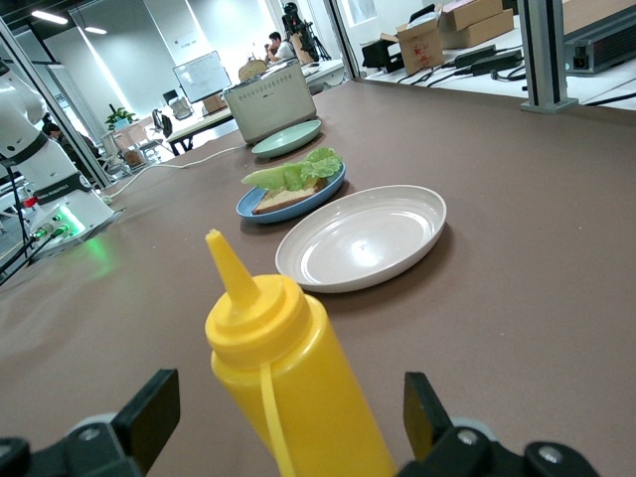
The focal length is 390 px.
To line up with the plate at (372, 234), the gripper must shift right.
Pointing the fingers straight at the yellow squeeze bottle calls for a shift of 0.1 in to the left and 0.9 in up.
Along the gripper's pointing direction, the plate at (372, 234) lies ahead of the fingertips by 11.6 in.
In the gripper frame, the vertical correction needed to align with the plate at (372, 234) is 1.3 in up.
